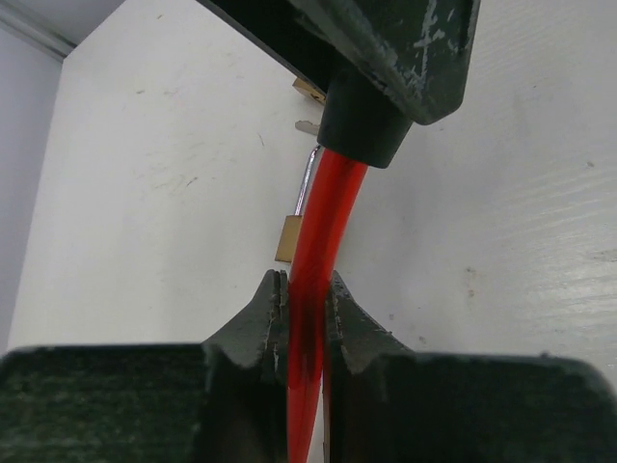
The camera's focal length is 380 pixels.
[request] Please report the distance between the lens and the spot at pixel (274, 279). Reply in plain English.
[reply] Close to 0.133 m.
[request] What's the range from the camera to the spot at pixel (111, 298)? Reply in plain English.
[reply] Its depth is about 0.305 m.
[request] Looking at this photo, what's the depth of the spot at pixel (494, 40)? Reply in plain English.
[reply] I'd say 0.175 m.
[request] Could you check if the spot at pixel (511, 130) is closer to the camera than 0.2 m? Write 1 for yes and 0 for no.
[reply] 1
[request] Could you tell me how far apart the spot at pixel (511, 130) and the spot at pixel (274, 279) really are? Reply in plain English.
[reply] 0.119 m
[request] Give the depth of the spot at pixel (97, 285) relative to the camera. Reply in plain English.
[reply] That's 0.322 m.
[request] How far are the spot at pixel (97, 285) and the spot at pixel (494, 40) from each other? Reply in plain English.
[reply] That's roughly 0.333 m.
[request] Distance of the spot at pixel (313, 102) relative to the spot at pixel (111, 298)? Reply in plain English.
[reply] About 0.223 m.
